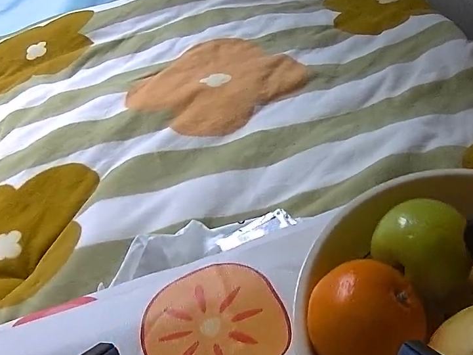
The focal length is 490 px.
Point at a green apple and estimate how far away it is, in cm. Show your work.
Pixel: (421, 243)
Opposite edges: (388, 211), (468, 280)
Span in the image = √((468 − 388)² + (280 − 211)²) = 106 px
Actual span ≈ 5.4 cm
Depth = focal length × actual span / span in the image = 490 × 5.4 / 106 = 25.0 cm
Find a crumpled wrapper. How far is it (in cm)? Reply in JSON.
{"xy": [195, 243], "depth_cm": 49.4}
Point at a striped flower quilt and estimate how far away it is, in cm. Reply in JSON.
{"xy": [161, 98], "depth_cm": 75.1}
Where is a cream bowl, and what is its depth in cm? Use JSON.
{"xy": [325, 240], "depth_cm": 25.6}
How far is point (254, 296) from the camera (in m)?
0.282
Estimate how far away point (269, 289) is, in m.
0.284
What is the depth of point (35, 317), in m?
0.295
